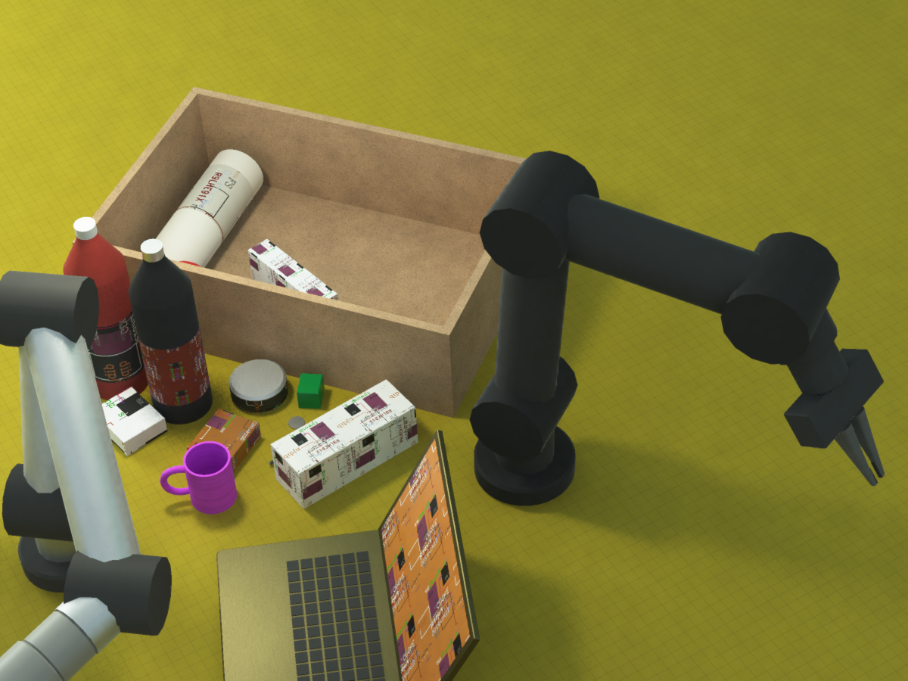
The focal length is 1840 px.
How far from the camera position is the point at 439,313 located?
283.2 centimetres

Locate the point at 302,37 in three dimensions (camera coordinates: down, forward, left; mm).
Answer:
(-555, 3364, 278)

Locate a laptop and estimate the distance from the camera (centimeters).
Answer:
[356, 595], 244.1 centimeters

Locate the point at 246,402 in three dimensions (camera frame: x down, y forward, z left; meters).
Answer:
(0.091, 2.682, 0.303)

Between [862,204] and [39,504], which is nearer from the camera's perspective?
[39,504]

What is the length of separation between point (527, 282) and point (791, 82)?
1126 mm

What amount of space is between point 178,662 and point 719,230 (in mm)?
1133

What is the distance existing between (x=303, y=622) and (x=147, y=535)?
0.915ft

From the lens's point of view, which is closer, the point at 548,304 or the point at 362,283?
the point at 548,304

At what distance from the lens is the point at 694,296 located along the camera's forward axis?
7.192ft

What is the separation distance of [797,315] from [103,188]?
4.560 feet

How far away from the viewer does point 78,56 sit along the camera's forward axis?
10.978 feet

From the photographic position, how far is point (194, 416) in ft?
8.813

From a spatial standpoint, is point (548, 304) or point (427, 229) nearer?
point (548, 304)

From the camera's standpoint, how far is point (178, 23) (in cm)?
340.8

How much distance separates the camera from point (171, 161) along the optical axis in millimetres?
2942

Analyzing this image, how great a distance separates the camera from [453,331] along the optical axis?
2576mm

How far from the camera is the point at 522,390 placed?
2.428 metres
